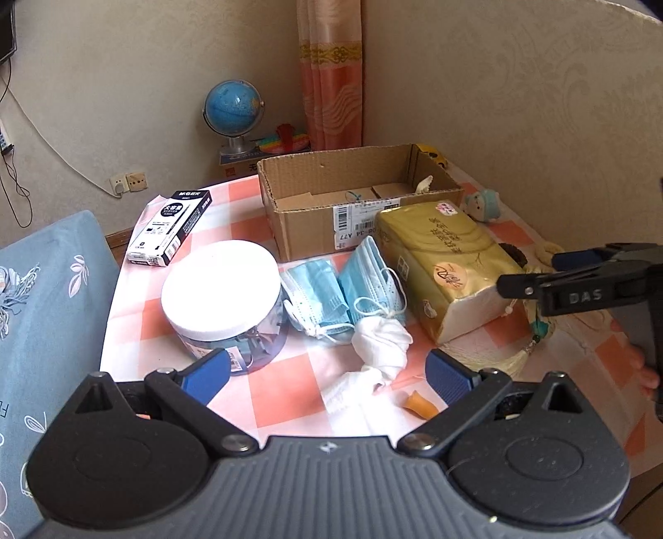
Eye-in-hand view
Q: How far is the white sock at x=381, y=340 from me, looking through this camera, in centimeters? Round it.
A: 23 centimeters
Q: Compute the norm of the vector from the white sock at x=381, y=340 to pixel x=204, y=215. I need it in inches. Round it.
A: 13 inches
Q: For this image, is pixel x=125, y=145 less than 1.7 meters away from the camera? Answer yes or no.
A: yes
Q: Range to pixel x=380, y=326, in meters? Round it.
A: 0.24 meters
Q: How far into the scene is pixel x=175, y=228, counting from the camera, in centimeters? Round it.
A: 37 centimeters
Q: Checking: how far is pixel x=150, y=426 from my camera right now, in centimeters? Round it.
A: 6 centimeters
